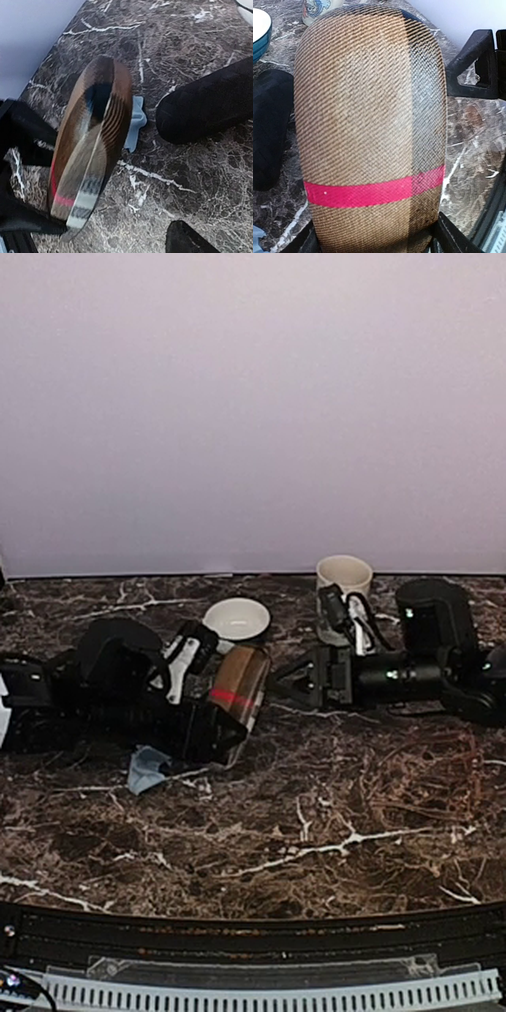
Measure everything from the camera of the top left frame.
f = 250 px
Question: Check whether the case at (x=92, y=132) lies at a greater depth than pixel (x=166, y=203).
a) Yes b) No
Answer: b

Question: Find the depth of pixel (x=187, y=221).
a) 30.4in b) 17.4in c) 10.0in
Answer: c

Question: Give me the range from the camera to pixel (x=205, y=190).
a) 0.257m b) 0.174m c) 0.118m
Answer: a

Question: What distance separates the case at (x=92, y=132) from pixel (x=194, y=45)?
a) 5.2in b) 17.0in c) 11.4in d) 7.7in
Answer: c

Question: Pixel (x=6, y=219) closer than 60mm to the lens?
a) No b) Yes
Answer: a

